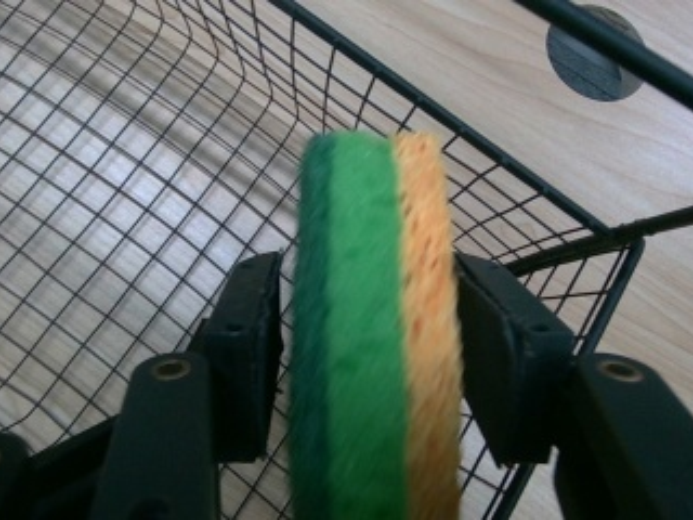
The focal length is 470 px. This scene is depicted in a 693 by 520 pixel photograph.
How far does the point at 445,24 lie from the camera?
208 mm

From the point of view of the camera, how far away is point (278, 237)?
178 mm

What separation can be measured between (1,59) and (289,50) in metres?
0.112

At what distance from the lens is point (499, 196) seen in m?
0.196

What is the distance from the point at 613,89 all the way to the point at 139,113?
0.206 m

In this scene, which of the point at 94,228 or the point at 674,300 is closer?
the point at 94,228

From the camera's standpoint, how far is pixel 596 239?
12.0 cm

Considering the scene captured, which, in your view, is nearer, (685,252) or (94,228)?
(94,228)

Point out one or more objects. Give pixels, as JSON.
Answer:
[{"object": "round grey hole cover", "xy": [590, 55]}]

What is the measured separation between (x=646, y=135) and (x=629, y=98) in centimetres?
1.8

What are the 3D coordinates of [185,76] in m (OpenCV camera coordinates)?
(-0.064, -0.073, 0.184)

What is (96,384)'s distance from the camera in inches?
6.20

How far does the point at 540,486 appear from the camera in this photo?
0.175 metres

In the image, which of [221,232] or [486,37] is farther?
[486,37]

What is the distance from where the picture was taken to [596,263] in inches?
7.80

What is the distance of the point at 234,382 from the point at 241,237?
11.1 centimetres

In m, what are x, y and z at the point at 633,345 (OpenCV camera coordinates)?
(0.115, 0.034, 0.193)

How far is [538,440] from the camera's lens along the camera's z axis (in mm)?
71
